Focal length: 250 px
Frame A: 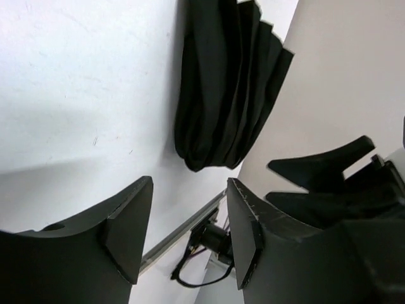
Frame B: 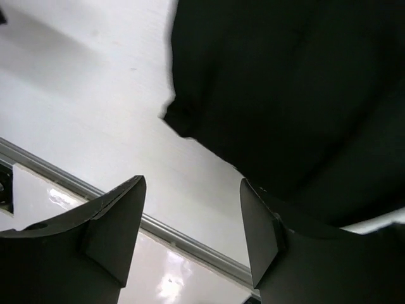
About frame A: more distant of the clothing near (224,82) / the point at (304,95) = The point at (304,95)
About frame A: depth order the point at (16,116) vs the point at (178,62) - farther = The point at (178,62)
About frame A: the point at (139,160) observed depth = 27cm
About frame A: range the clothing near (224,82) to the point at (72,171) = 20cm
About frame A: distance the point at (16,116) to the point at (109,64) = 7cm
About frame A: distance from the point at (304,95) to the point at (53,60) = 74cm
